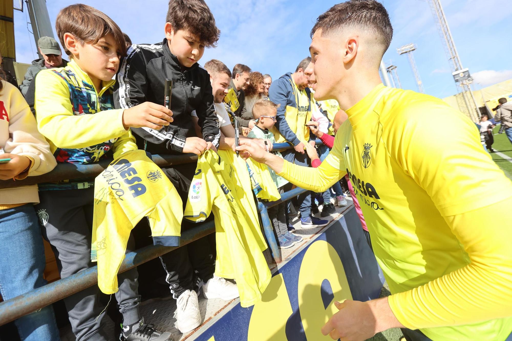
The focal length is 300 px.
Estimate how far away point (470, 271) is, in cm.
71.7
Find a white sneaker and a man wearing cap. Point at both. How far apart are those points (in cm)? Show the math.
White sneaker: at (187, 311), depth ≈ 114.5 cm
Man wearing cap: at (44, 61), depth ≈ 204.3 cm
Difference across the image ≈ 174.7 cm
Depth difference = 204.3 - 114.5 = 89.8 cm
Straight-line distance = sqrt(difference across the image^2 + depth difference^2) = sqrt(174.7^2 + 89.8^2) = 196.4 cm
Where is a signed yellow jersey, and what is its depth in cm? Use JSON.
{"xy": [230, 222], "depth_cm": 124.1}
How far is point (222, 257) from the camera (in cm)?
127.5
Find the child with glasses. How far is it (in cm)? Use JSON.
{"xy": [263, 132], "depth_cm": 234.2}
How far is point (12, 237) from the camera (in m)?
0.935
